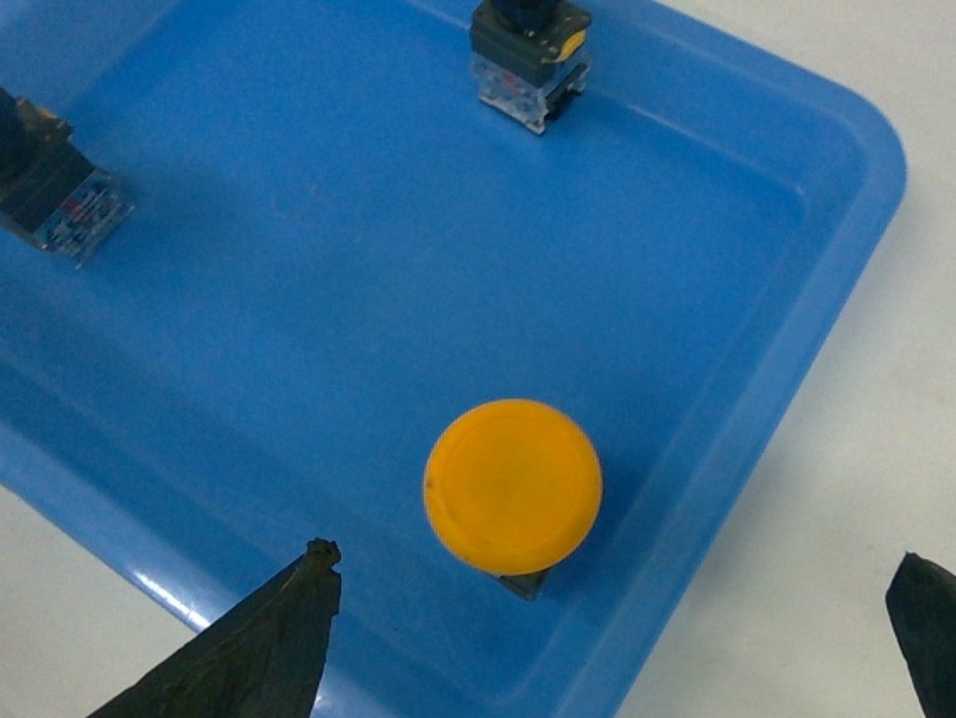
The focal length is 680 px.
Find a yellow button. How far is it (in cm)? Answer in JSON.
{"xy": [514, 482], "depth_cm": 14.6}
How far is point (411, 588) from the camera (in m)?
0.212
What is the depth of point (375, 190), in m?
0.261
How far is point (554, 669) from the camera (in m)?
0.191
